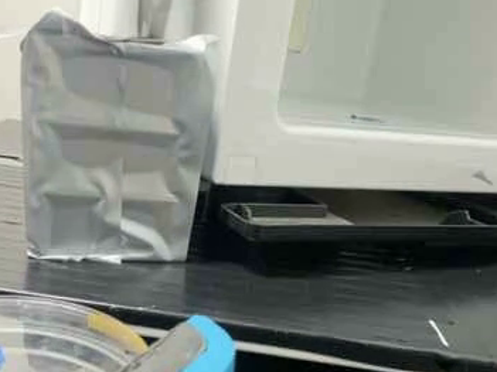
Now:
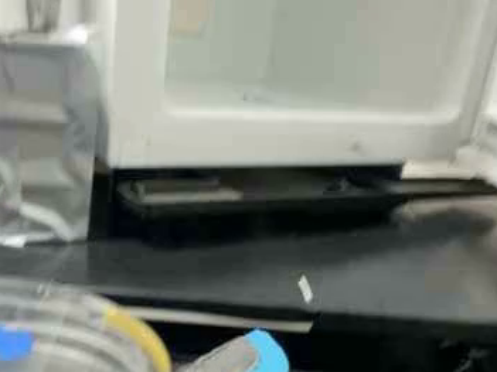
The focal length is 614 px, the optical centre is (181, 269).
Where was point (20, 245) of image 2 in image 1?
[117, 262]
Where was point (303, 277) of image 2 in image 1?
[431, 320]
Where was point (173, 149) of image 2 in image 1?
[281, 168]
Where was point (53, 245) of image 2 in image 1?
[150, 264]
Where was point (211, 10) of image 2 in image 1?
[311, 27]
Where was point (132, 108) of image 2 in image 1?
[243, 122]
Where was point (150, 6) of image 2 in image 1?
[272, 14]
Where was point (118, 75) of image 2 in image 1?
[231, 87]
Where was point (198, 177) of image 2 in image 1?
[303, 200]
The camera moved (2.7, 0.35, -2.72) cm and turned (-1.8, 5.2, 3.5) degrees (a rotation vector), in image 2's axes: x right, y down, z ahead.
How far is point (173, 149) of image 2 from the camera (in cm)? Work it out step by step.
In image 1: (281, 168)
Lens distortion: small
With the camera's turn undone = (281, 168) rotated by (1.8, -5.2, -3.5) degrees = (218, 145)
Parallax in x = 218 - 173 = 45 px
Pixels from centre = 218 - 181 = 37 px
Depth = (focal length * move right - pixels from centre * move ahead) / parallax = (614 * 2.7 - 37 * (-2.72)) / 45 = (1657.8 - (-100.64)) / 45 = 1758.44 / 45 = 39.1 cm
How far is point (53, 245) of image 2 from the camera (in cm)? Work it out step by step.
In image 1: (150, 264)
Lens distortion: small
With the camera's turn undone = (150, 264) rotated by (1.8, -5.2, -3.5) degrees = (93, 248)
Parallax in x = 93 - 53 = 40 px
Pixels from centre = 93 - 181 = -88 px
Depth = (focal length * move right - pixels from centre * move ahead) / parallax = (614 * 2.7 - (-88) * (-2.72)) / 40 = (1657.8 - 239.36) / 40 = 1418.44 / 40 = 35.5 cm
